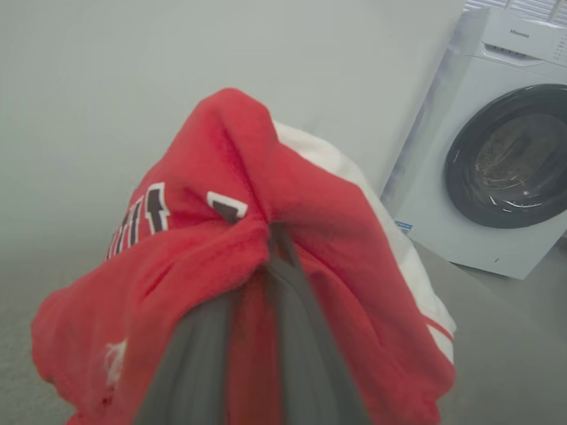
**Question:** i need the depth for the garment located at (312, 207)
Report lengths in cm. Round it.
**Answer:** Close to 9 cm.

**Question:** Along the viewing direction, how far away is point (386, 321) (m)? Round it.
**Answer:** Point (386, 321) sits about 0.11 m away.

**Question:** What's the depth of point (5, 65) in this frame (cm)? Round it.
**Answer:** 35 cm.

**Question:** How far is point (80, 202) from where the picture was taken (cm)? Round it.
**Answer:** Maybe 50 cm.

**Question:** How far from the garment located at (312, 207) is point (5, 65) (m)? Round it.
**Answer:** Roughly 0.51 m.

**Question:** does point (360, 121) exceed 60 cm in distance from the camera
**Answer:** yep

